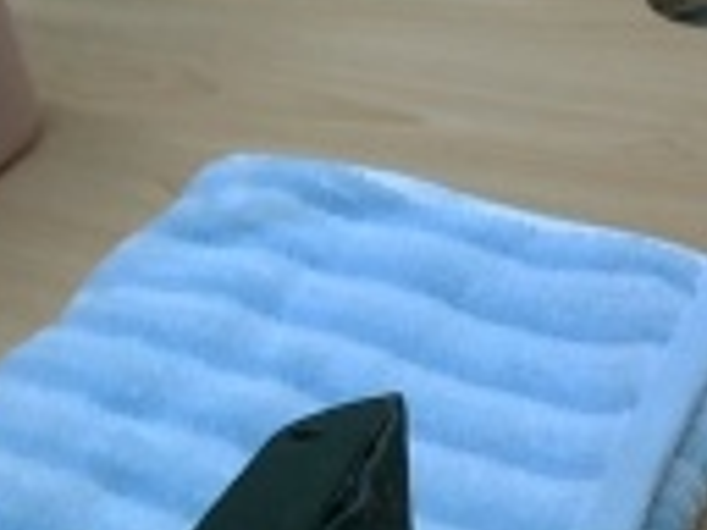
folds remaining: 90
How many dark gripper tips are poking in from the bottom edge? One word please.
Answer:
One
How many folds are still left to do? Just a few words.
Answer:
90 folds left
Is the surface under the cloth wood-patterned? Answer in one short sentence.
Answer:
Yes, it has a light wood grain look.
Could you estimate how far the towel at pixel (x=262, y=345) is from the camera? Use a full sentence.
Answer:
The photo places the towel at pixel (x=262, y=345) at a depth of 27.3 centimeters.
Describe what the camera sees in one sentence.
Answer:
A ribbed light blue cloth lies on a pale wood-look surface, with a dark gripper tip in front of it and parts of other objects at the edges.
Can you tell how far the point at (x=102, y=240) is from the camera? Use a full sentence.
Answer:
The point at (x=102, y=240) lies at roughly 34.7 centimeters from the camera.
At what distance from the camera does the point at (x=13, y=218) appear? Use a full sentence.
Answer:
The depth of the point at (x=13, y=218) is 36.2 centimeters.
